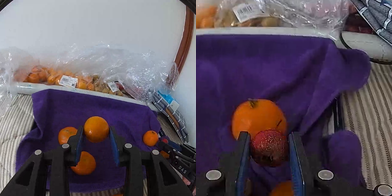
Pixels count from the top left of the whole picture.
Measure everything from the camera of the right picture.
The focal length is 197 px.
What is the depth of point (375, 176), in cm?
13.6
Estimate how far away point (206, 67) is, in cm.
24.4
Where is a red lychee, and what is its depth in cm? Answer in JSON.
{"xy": [269, 147], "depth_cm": 10.9}
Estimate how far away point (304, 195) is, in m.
0.068
